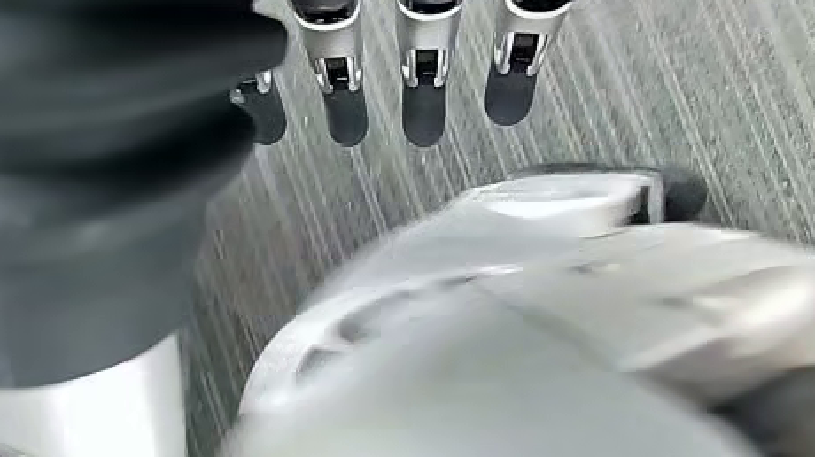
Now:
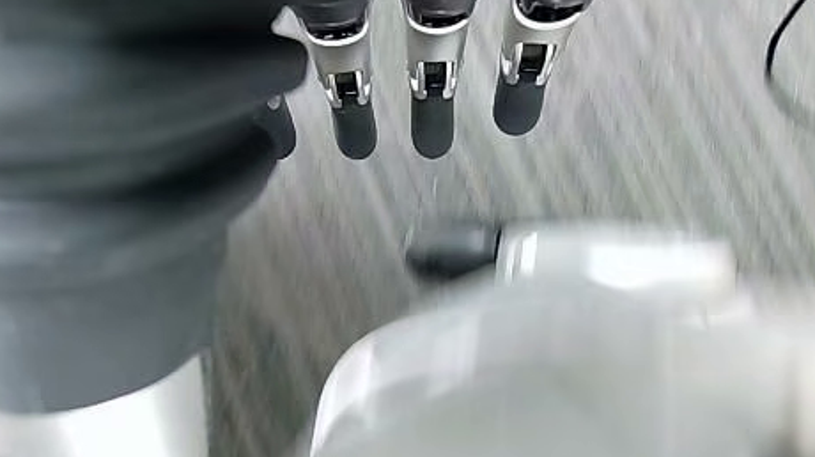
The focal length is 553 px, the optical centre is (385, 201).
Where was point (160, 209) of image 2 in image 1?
on the gripper
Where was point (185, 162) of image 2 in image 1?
on the gripper
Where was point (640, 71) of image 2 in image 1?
hidden
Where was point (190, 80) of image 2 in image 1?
on the gripper
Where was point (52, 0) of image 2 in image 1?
on the gripper
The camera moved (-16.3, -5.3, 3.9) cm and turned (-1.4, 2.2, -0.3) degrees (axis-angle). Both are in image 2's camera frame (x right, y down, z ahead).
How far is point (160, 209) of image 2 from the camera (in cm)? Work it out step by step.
In image 1: it moves with the camera, so can't triangulate
Estimated depth ≈ 6.5 cm
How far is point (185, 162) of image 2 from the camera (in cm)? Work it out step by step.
In image 1: it moves with the camera, so can't triangulate
Estimated depth ≈ 6.6 cm
